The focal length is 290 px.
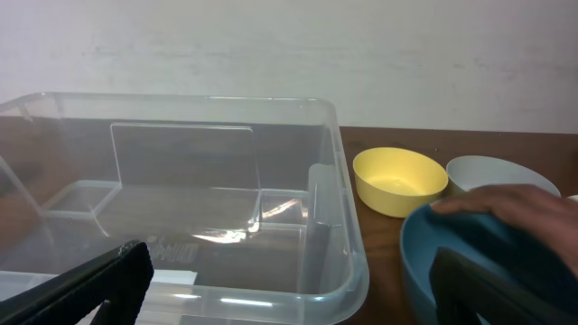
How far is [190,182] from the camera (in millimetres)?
410

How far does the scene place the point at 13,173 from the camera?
33.1 cm

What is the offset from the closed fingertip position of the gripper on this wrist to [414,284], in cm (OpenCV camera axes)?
(9.7, 5.8, 12.5)

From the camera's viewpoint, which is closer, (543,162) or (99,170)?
(99,170)

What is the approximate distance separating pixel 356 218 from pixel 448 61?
0.483 meters

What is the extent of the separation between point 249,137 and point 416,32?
356 millimetres

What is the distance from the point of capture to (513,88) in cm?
53.6

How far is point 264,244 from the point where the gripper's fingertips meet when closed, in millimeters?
238

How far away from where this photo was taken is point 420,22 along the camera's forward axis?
1.612 feet

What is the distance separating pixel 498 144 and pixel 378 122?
21.6cm

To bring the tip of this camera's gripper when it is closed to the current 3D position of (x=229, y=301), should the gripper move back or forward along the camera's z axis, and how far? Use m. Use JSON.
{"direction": "forward", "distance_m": 0.042}

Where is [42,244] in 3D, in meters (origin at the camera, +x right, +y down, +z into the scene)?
(-0.273, 0.093, 0.326)

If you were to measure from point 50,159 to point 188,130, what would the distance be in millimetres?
184

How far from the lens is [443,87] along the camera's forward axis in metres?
0.544

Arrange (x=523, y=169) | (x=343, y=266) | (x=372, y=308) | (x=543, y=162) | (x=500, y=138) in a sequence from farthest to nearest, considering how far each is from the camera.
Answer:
1. (x=500, y=138)
2. (x=543, y=162)
3. (x=523, y=169)
4. (x=372, y=308)
5. (x=343, y=266)

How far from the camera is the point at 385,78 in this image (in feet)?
1.780

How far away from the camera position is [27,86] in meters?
0.612

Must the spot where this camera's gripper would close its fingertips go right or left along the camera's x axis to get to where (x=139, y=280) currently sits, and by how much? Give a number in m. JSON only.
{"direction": "left", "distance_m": 0.045}

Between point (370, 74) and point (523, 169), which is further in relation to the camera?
point (370, 74)

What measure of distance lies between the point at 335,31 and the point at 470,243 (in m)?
0.385

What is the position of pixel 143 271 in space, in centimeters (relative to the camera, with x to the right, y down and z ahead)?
(-4.5, 3.5, 9.2)

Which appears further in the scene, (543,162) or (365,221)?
(543,162)

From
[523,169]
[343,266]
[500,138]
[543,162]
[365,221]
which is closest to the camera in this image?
[343,266]

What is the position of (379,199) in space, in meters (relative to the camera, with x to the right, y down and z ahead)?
(0.115, 0.048, 0.362)

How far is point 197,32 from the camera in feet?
1.690

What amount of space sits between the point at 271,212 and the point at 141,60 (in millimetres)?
405

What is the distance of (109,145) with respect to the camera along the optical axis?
387mm
